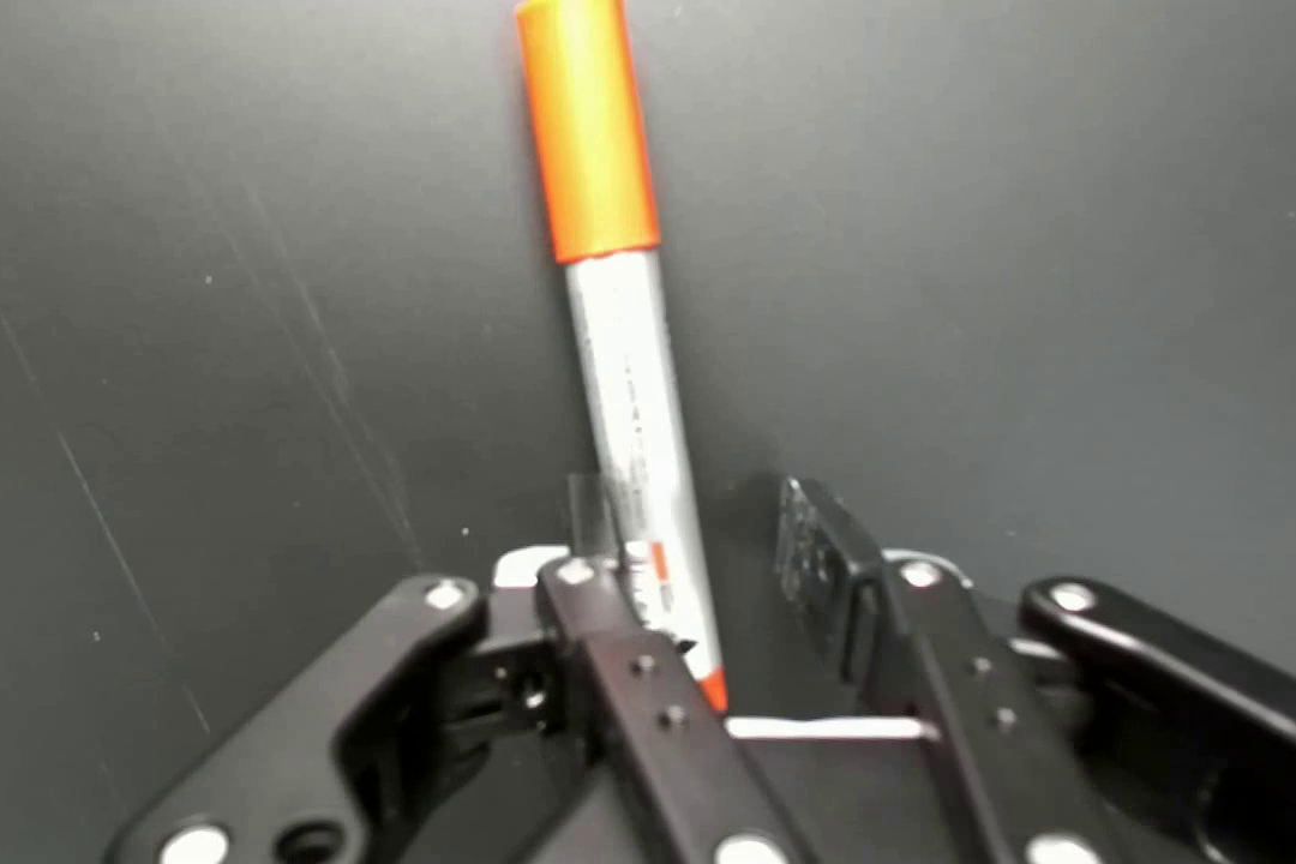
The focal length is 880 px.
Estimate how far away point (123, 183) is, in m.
0.17
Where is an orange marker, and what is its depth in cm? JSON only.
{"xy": [587, 118], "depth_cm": 14.9}
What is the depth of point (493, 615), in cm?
12.4
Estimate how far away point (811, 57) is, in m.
0.16
